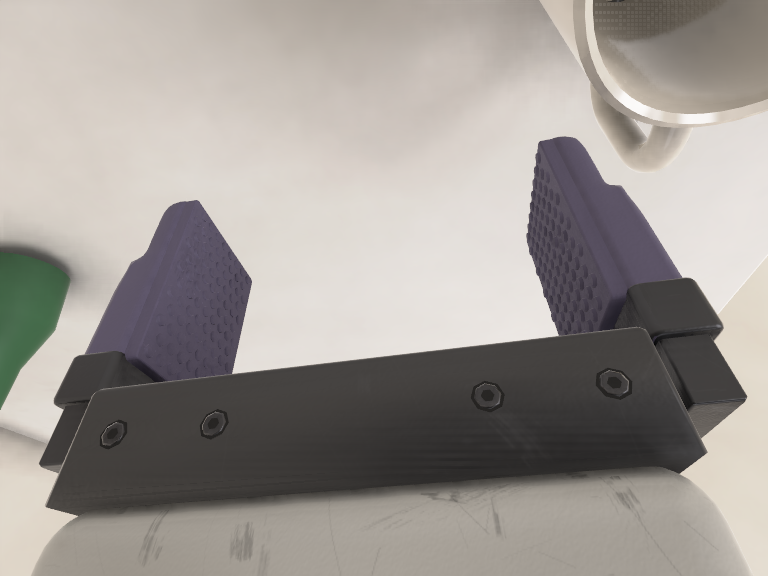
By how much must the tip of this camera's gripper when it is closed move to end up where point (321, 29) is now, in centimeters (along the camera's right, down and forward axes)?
(-2.3, -8.8, 4.7)

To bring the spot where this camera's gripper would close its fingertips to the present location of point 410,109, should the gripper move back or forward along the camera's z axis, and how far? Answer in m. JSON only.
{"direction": "forward", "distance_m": 0.078}

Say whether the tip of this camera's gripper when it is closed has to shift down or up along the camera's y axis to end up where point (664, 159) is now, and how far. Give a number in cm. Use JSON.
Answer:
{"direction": "up", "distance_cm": 2.1}

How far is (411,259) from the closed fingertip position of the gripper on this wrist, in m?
0.170

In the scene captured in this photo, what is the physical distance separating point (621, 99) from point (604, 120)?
0.069m

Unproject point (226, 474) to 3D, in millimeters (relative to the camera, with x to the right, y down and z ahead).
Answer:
(-23, 27, 62)

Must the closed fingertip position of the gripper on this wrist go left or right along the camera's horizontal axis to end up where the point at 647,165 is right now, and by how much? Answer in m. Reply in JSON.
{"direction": "right", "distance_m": 0.093}

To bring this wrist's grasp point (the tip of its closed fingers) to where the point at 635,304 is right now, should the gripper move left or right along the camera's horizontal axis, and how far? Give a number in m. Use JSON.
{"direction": "right", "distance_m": 0.048}

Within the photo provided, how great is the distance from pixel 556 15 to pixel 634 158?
0.065 meters

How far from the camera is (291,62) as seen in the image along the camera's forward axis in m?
0.187

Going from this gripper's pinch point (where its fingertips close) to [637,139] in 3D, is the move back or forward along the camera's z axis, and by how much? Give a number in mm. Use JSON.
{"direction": "forward", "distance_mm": 22}

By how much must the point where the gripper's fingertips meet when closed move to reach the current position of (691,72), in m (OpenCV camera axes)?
(0.093, -0.042, -0.007)

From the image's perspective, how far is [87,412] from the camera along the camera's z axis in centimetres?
7.3

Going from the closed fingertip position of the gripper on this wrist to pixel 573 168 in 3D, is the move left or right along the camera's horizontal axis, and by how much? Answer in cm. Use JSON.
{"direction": "right", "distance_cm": 4.8}

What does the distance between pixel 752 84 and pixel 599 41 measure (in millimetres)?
42

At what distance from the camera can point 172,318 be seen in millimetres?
102

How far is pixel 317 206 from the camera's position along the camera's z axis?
0.255 metres

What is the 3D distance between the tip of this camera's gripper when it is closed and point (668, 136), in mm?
95

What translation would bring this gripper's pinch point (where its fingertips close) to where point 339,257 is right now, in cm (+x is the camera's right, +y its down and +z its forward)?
(-2.8, -0.1, 16.3)

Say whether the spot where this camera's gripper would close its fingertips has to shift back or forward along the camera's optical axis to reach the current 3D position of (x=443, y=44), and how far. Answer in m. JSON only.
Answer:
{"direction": "forward", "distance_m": 0.055}
